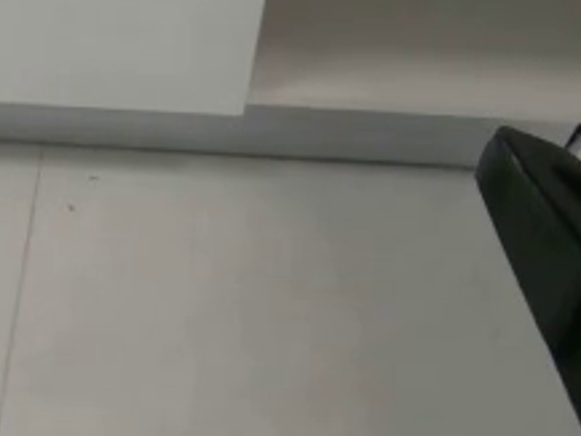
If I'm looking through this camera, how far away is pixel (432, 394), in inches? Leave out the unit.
32.9
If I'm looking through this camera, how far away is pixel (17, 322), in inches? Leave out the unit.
31.4
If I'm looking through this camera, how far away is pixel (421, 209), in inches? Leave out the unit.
38.4
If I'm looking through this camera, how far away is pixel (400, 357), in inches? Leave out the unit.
33.6
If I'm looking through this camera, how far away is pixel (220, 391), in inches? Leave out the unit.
31.3
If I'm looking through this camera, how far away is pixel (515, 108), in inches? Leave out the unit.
36.2
